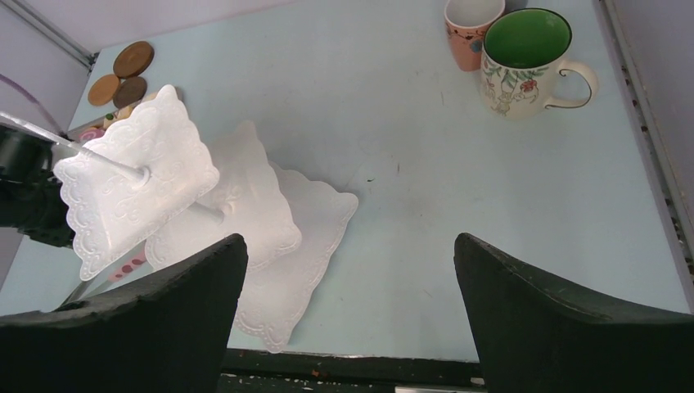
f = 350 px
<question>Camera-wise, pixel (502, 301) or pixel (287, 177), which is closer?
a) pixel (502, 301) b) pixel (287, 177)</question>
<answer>a</answer>
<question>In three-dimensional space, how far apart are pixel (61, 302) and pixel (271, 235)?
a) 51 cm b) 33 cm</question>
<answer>a</answer>
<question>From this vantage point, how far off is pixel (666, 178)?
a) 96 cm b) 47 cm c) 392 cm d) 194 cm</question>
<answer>b</answer>
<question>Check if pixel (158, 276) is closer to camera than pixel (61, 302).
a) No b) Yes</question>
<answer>b</answer>
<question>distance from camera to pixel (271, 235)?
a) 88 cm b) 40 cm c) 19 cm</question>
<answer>b</answer>
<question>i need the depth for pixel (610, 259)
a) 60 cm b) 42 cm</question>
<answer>b</answer>
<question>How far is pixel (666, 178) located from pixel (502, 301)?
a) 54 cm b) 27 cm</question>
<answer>a</answer>
